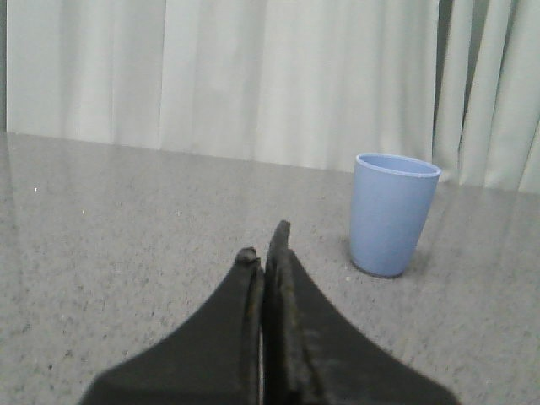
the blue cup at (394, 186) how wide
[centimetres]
6.8
